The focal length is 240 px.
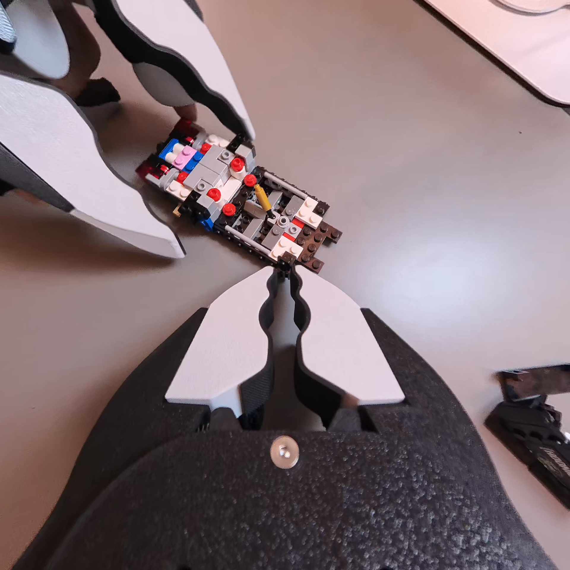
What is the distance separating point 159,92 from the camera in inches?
5.52

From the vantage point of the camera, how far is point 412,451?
0.050 meters

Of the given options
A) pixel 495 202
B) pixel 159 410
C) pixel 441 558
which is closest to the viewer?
pixel 441 558

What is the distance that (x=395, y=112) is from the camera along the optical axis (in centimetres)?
18.4

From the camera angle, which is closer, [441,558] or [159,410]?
[441,558]

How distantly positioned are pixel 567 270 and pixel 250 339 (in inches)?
8.72

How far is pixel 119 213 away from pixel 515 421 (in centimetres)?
22.9

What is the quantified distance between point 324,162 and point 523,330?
0.173m

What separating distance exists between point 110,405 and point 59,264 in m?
0.142

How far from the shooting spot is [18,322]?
0.146m

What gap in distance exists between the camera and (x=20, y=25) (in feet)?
0.276

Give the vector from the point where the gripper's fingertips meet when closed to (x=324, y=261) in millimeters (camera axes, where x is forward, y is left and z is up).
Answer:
(15, -27, 7)

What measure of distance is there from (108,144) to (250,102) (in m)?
0.108

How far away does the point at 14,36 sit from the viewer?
2.94 inches

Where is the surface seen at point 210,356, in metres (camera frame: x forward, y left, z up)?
(0.075, 0.023, -0.023)

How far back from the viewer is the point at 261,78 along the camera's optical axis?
0.186m

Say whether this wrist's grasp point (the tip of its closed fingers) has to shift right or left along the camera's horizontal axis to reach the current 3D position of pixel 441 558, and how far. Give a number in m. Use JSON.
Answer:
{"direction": "right", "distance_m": 0.025}

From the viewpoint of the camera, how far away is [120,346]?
5.72 inches

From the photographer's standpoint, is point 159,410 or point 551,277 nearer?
point 159,410

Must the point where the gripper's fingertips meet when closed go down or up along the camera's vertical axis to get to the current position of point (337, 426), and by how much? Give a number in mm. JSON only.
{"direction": "down", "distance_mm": 42}

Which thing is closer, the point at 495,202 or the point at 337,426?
the point at 337,426

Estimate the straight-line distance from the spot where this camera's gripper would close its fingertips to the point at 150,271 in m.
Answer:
0.087

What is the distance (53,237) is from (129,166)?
0.224 feet

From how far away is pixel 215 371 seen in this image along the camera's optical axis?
7.1 cm

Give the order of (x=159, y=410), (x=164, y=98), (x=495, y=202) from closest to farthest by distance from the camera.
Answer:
1. (x=159, y=410)
2. (x=164, y=98)
3. (x=495, y=202)

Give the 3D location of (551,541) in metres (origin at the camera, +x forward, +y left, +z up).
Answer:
(0.132, -0.147, -0.141)

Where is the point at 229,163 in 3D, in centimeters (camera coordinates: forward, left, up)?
(14.8, 3.4, 7.5)
